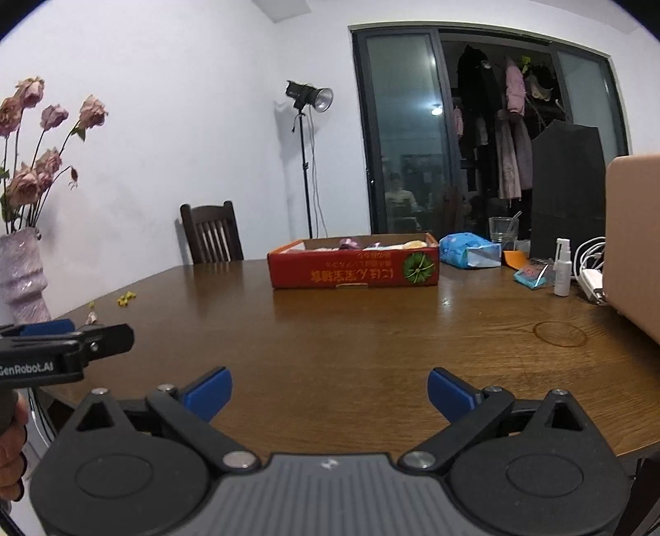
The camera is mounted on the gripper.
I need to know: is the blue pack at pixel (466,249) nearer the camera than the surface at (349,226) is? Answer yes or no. yes
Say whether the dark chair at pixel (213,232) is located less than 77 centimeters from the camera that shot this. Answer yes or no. no
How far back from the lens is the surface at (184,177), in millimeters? 1109
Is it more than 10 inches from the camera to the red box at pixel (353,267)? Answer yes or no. yes
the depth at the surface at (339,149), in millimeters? 1982
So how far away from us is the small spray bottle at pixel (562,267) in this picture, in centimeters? 40.5
